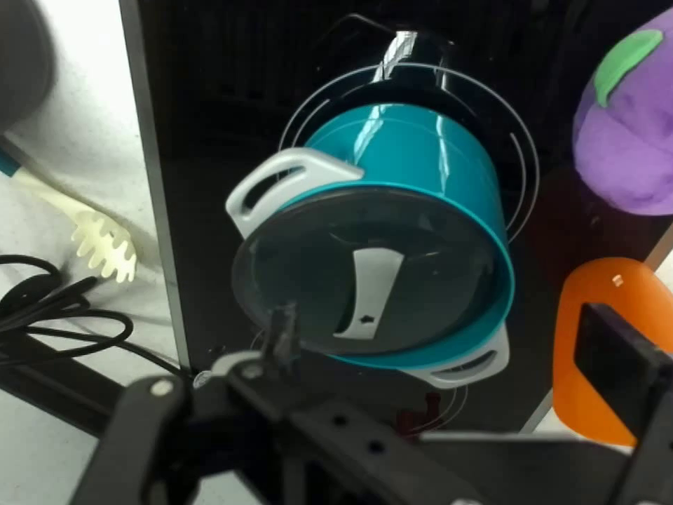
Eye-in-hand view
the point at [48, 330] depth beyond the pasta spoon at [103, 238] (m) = 0.074
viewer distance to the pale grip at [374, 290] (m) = 0.207
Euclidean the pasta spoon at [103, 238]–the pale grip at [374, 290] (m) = 0.215
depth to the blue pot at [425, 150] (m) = 0.209
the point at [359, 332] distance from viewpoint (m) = 0.223
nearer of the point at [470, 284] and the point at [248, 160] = point at [470, 284]
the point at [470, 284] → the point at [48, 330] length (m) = 0.352
